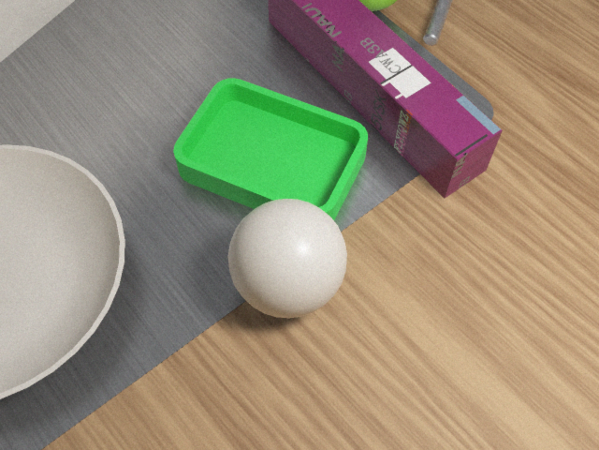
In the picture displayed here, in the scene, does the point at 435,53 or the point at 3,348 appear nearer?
the point at 3,348

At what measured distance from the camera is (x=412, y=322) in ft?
1.38

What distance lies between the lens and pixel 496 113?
0.50m

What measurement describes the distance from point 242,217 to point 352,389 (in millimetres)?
129

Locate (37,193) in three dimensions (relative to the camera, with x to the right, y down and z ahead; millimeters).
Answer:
(-164, -20, 448)

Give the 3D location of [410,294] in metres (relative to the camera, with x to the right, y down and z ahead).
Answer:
(0.067, 0.042, 0.428)

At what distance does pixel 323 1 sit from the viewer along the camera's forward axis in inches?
19.24

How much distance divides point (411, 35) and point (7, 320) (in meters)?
0.34

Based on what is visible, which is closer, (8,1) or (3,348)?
(3,348)

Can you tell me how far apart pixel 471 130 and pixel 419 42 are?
0.13 metres

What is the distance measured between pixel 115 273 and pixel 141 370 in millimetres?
57

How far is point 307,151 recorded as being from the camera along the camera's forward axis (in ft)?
1.56

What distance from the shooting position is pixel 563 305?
42.5 centimetres

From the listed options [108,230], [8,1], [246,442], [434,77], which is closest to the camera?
[246,442]

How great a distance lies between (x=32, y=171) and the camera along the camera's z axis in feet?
1.47

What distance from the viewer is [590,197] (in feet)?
1.52

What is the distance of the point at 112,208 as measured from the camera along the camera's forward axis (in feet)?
1.38
